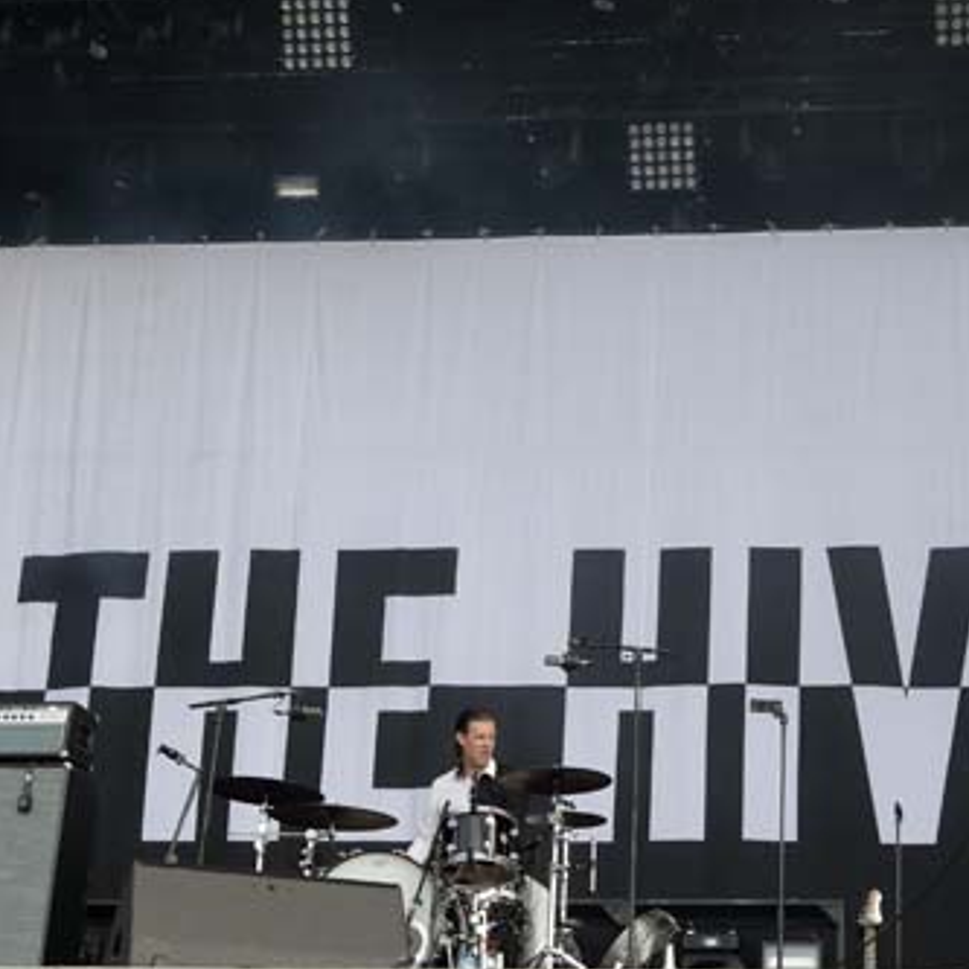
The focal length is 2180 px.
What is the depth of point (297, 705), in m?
7.33
